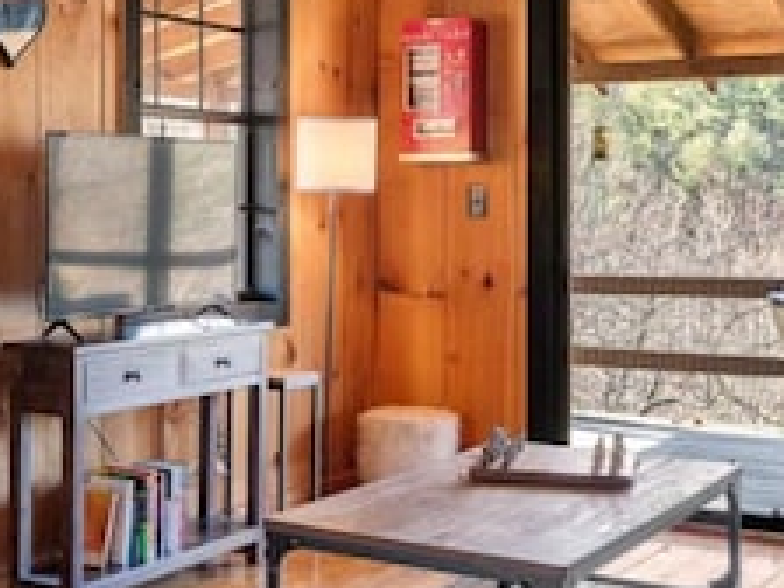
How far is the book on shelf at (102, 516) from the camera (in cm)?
416.4
